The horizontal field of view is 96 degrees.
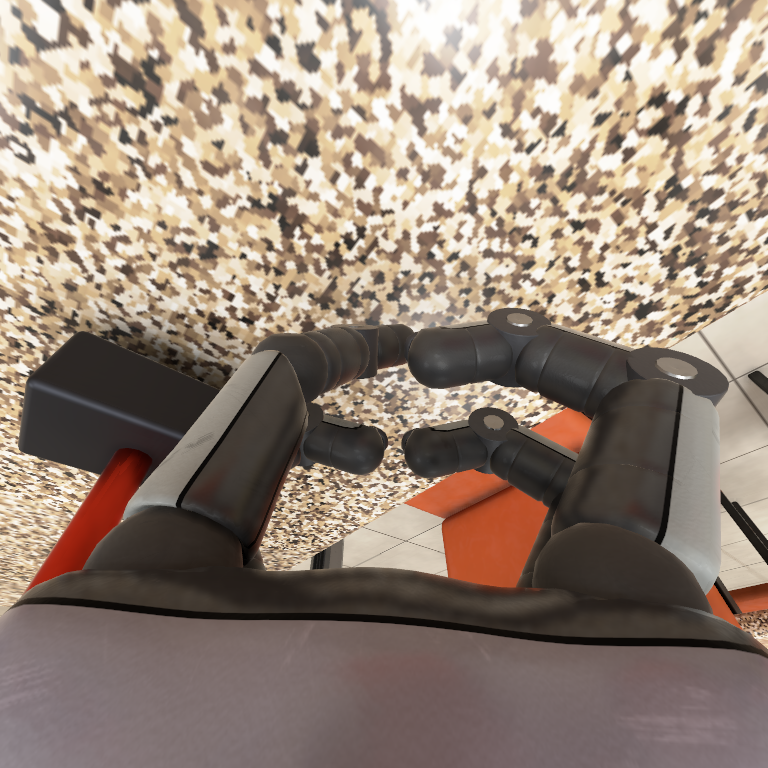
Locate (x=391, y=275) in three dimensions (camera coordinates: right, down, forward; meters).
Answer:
(0.003, -0.050, 0.160)

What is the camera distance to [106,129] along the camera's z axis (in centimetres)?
12.1

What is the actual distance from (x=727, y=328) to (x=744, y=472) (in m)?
1.096

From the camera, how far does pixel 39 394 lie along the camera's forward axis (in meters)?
0.134

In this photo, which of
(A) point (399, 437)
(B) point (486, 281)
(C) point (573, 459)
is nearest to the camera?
(C) point (573, 459)

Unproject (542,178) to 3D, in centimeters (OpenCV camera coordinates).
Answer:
(6.1, -7.9, 13.3)

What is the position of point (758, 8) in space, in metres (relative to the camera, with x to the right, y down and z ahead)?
(0.112, -0.112, 0.103)

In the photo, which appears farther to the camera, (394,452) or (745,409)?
(745,409)

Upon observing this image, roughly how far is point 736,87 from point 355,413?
0.212 meters

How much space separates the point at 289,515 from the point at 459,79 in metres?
0.330

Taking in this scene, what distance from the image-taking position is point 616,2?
0.102 meters

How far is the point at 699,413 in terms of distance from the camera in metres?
0.060

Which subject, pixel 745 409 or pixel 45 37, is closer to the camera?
pixel 45 37

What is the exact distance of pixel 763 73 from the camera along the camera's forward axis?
113 mm

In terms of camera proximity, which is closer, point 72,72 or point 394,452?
point 72,72

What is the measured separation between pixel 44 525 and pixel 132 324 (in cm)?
30.3

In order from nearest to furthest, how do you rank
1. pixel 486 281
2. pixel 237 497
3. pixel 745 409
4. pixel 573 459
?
pixel 237 497 < pixel 573 459 < pixel 486 281 < pixel 745 409

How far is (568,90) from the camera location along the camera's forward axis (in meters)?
0.115

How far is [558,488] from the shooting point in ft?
0.316

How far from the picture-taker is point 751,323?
1079mm

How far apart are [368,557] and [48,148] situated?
2612 millimetres

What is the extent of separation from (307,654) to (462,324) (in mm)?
78

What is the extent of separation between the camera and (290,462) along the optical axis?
0.065 meters
